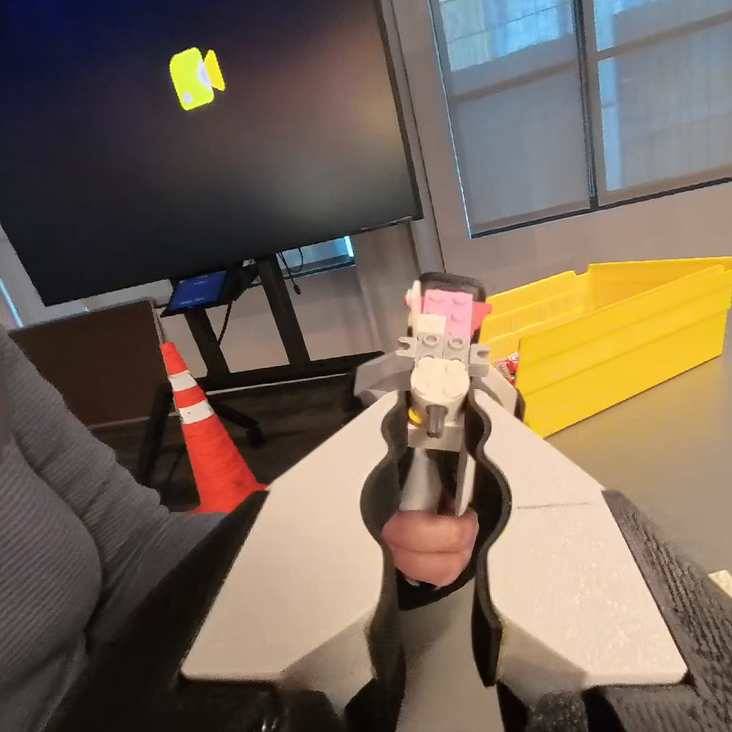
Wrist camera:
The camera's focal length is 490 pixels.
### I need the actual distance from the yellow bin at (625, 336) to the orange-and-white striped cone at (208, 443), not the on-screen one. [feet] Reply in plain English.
I get 5.7 ft.

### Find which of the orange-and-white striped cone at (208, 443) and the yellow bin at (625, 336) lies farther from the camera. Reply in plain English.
I think the orange-and-white striped cone.

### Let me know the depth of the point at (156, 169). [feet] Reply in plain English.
Looks like 6.2 ft.

